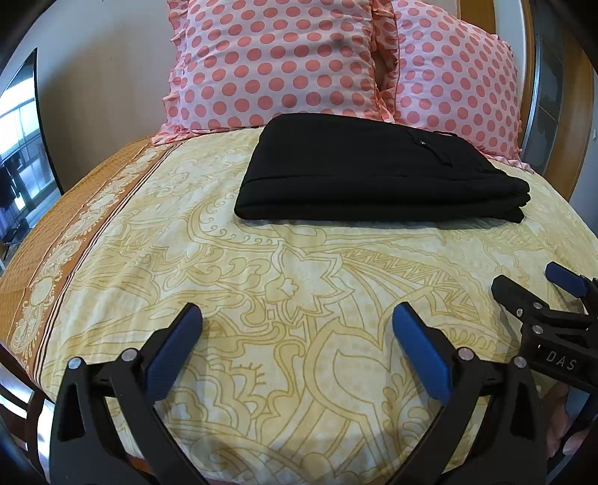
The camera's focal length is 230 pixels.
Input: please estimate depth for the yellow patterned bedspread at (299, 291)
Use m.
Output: I'd estimate 0.127 m.
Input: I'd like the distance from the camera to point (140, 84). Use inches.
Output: It's about 15.6 in away.
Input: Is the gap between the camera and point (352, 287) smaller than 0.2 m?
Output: Yes.
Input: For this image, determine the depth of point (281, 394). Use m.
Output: Roughly 0.085 m from the viewpoint.
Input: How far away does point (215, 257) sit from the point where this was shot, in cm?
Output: Depth: 14.6 cm.
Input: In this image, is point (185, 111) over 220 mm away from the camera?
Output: Yes.
